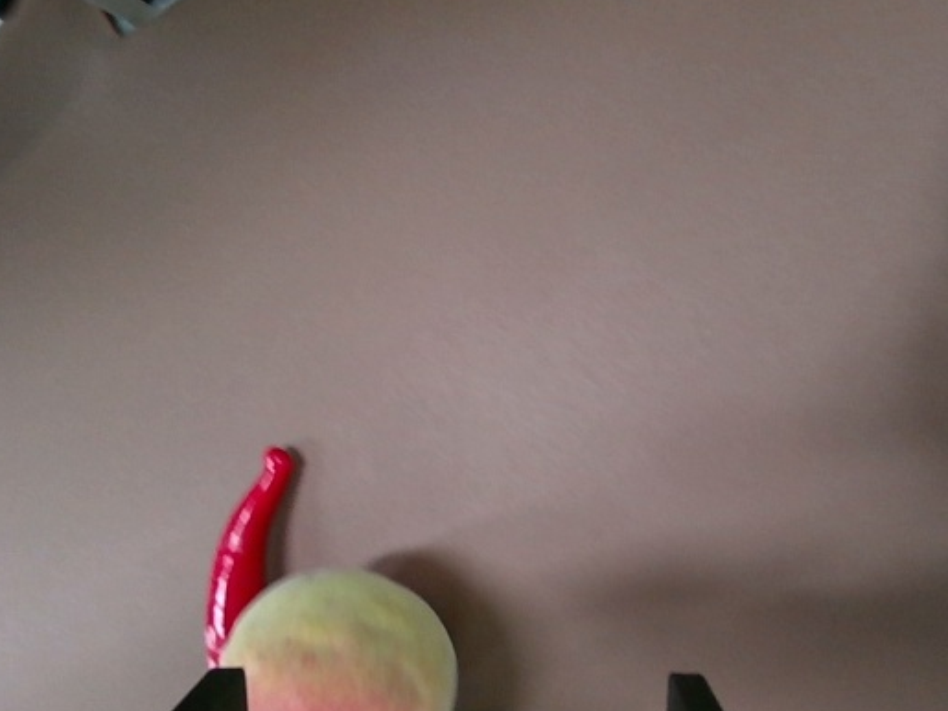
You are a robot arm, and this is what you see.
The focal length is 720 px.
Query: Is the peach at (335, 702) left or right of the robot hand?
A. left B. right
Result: A.
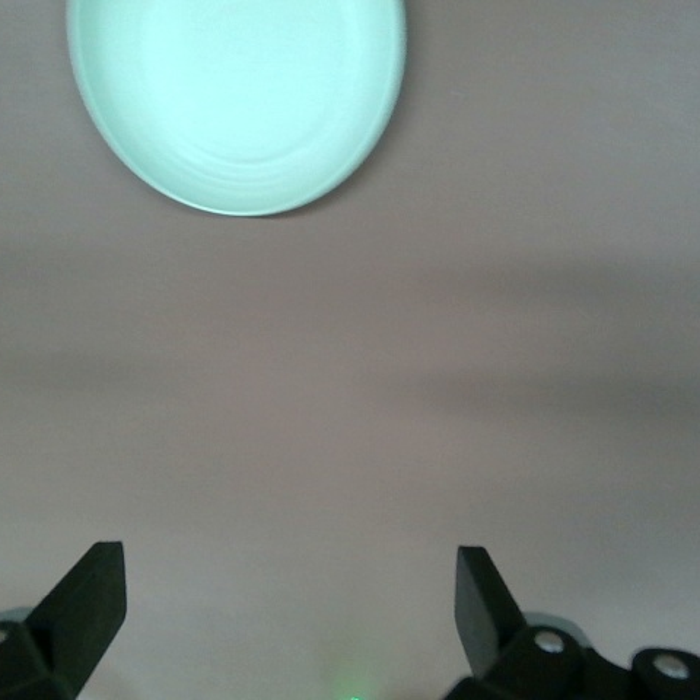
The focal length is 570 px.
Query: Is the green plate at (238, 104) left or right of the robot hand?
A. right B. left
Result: B.
